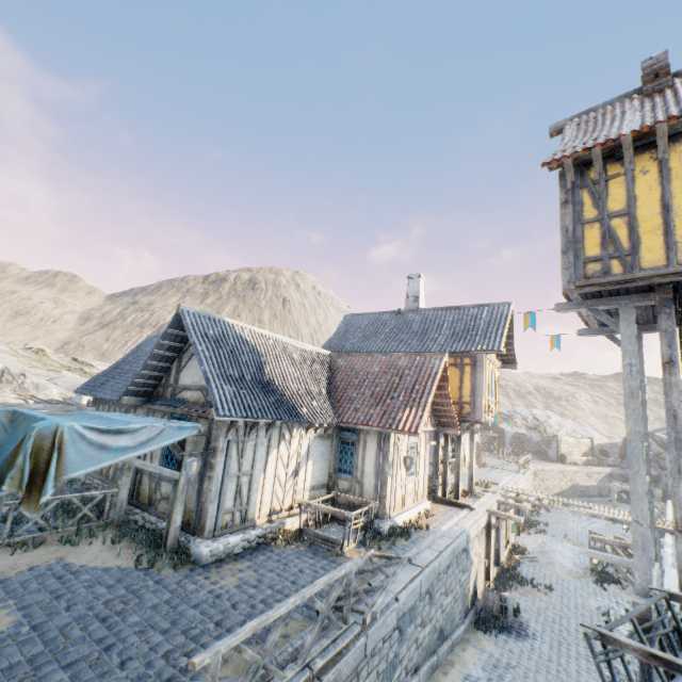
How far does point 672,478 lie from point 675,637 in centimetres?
249

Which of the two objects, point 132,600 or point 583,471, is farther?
point 583,471

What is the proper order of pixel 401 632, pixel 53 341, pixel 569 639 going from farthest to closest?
1. pixel 53 341
2. pixel 569 639
3. pixel 401 632

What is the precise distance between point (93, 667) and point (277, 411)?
20.0 feet

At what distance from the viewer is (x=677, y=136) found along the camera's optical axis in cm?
671

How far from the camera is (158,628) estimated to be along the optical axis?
5730mm

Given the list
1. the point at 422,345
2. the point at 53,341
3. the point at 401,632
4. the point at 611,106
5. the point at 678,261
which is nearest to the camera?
the point at 678,261

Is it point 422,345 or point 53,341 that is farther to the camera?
point 53,341

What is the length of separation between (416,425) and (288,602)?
709 centimetres

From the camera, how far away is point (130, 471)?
10.1m

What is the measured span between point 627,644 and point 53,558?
10.6 metres

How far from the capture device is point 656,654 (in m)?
4.05

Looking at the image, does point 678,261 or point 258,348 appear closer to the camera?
point 678,261

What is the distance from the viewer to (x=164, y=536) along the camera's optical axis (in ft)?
27.4

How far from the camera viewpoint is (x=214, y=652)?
378 centimetres

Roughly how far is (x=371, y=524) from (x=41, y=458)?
8.61 meters

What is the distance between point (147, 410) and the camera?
1093 centimetres

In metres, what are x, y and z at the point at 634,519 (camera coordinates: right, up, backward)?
(5.66, -3.44, -6.58)

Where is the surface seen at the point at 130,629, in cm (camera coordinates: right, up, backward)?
(-348, -477, -564)

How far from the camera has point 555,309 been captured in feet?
27.0

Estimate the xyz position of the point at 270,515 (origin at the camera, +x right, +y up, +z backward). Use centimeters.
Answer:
(-211, -520, -1017)

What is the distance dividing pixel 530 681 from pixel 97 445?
1280cm

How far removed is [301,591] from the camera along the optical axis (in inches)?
200
